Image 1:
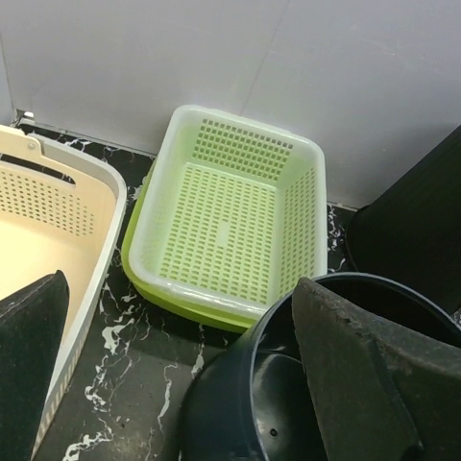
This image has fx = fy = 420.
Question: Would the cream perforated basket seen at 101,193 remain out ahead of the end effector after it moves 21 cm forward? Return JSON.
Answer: {"answer": true}

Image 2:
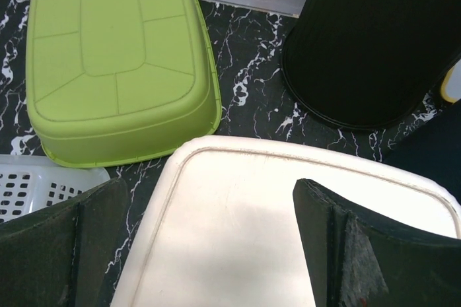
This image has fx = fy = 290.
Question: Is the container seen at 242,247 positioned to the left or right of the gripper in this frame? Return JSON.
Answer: {"answer": "right"}

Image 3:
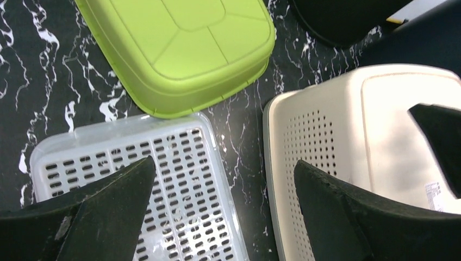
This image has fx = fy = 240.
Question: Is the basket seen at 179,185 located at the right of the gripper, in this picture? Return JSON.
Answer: {"answer": false}

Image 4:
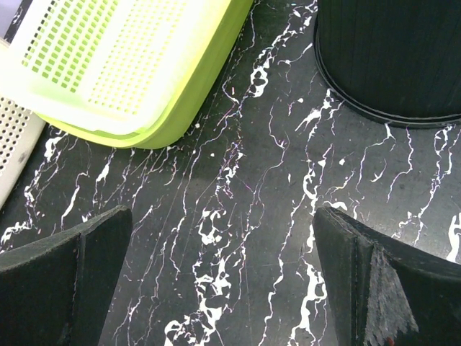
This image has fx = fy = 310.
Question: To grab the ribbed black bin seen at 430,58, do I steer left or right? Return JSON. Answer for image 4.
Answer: {"answer": "right"}

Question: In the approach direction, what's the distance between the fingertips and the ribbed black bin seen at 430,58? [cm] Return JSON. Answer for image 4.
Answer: {"answer_cm": 13.4}

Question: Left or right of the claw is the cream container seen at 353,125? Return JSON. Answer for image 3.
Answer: {"answer": "right"}

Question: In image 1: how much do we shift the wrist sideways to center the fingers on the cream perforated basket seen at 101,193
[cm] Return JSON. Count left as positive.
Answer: {"left_cm": 9.9}

